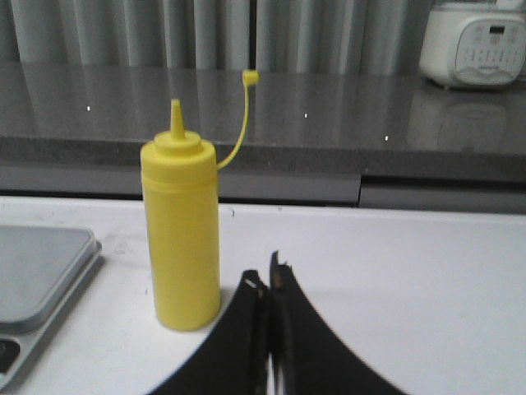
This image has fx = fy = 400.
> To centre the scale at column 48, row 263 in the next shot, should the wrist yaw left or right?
Left
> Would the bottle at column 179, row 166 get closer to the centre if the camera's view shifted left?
Yes
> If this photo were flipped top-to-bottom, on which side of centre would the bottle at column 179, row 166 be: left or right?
Left
